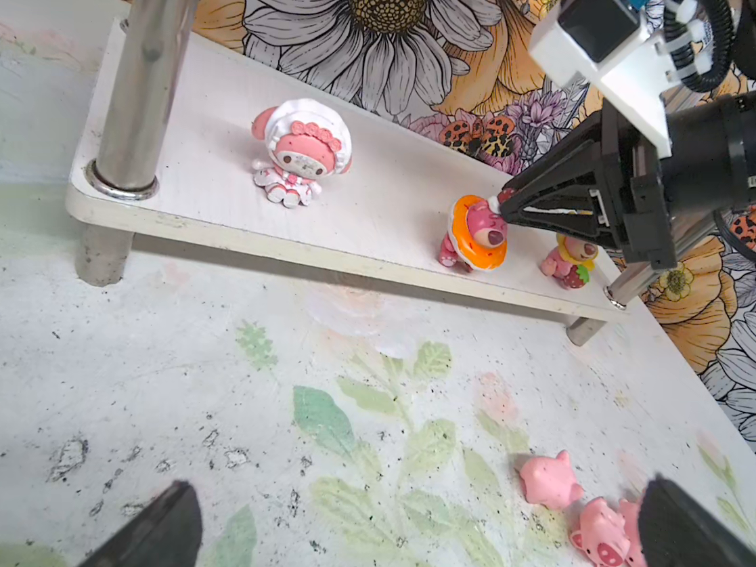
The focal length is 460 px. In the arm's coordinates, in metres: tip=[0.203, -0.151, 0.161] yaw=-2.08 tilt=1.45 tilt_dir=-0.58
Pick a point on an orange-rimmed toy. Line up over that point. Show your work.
Orange-rimmed toy: pixel (474, 246)
Where the gripper would land: below the image
Error right in the image ≈ 0.078 m
Error up in the image ≈ 0.218 m
Image right, in the arm's axes = (cos(yaw), sin(yaw)) = (cos(-2.08), sin(-2.08)) = (-0.487, -0.873)
Image up, in the arm's axes = (-sin(yaw), cos(yaw)) = (0.873, -0.487)
Move = error right × image right + error up × image up = 0.078 × (-0.487, -0.873) + 0.218 × (0.873, -0.487) = (0.152, -0.174) m
Target = tip + move = (0.203, -0.151) + (0.152, -0.174) = (0.355, -0.325) m
Length of the move = √(0.152² + (-0.174)²) = 0.231 m
Lined up to begin with (within 0.02 m)? 0.231 ≥ 0.02, so no
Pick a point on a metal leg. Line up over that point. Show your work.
Metal leg: pixel (104, 244)
Where the gripper would land: below the image
Error right in the image ≈ -0.119 m
Error up in the image ≈ 0.151 m
Image right, in the arm's axes = (cos(yaw), sin(yaw)) = (cos(-2.08), sin(-2.08)) = (-0.487, -0.873)
Image up, in the arm's axes = (-sin(yaw), cos(yaw)) = (0.873, -0.487)
Move = error right × image right + error up × image up = -0.119 × (-0.487, -0.873) + 0.151 × (0.873, -0.487) = (0.190, 0.030) m
Target = tip + move = (0.203, -0.151) + (0.190, 0.030) = (0.393, -0.121) m
Length of the move = √(0.190² + 0.030²) = 0.192 m
Lined up to begin with (within 0.02 m)? 0.192 ≥ 0.02, so no
